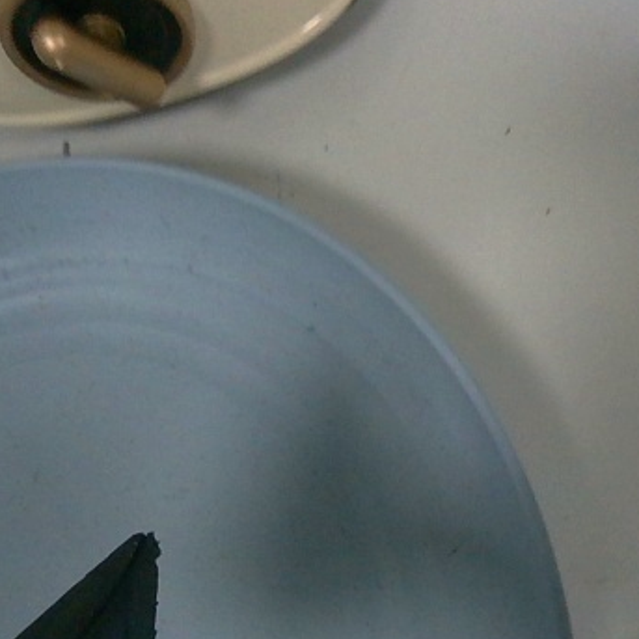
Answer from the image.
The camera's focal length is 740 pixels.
**Question:** Along the approach direction, how far is the blue plate at pixel 144,475 past the fingertips, in cm? Just the number.
**Answer:** 5.5

**Question:** Tell me whether the blue plate at pixel 144,475 is left or right of the end effector.
**Answer:** left

